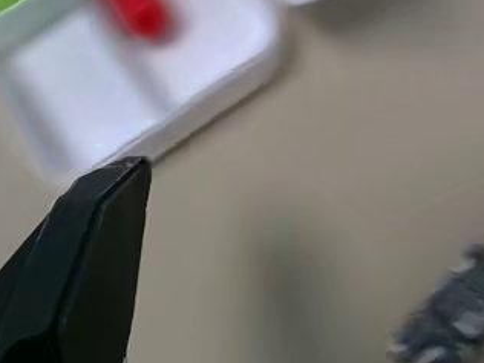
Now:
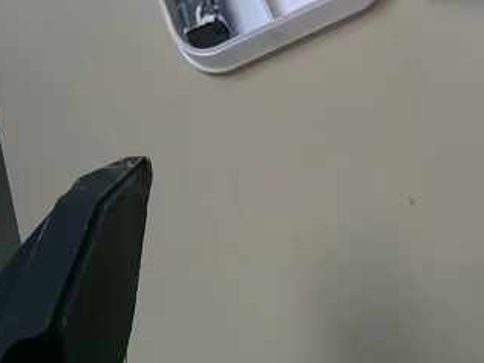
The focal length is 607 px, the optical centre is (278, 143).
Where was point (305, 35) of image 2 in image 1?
[204, 122]
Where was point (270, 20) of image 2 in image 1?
[158, 113]
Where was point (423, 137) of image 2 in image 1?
[373, 222]
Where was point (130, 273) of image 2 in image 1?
on the gripper
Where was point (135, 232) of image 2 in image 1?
on the gripper
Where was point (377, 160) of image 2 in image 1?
[325, 261]
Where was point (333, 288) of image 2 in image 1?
out of view
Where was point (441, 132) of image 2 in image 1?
[392, 213]
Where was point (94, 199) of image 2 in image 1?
on the gripper
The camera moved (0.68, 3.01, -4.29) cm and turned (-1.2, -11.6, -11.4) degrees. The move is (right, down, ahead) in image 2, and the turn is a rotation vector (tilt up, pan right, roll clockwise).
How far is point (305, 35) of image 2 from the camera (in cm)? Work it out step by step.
Match in image 1: (204, 122)
Lens distortion: small
Without the rotation = (204, 122) rotated by (1.2, 11.6, 11.4) degrees = (333, 107)
Parallax in y = 107 - 35 = 72 px
Pixels from centre = 107 - 143 = -36 px
Depth = (focal length * move down - pixels from centre * move ahead) / parallax = (607 * 3.01 - (-36) * (-4.29)) / 72 = (1827.07 - 154.44) / 72 = 1672.63 / 72 = 23.2 cm
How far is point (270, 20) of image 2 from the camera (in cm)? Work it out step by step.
Match in image 1: (158, 113)
Lens distortion: small
Without the rotation = (158, 113) rotated by (1.2, 11.6, 11.4) degrees = (291, 90)
Parallax in y = 90 - 20 = 70 px
Pixels from centre = 90 - 143 = -53 px
Depth = (focal length * move down - pixels from centre * move ahead) / parallax = (607 * 3.01 - (-53) * (-4.29)) / 70 = (1827.07 - 227.37) / 70 = 1599.7 / 70 = 22.9 cm
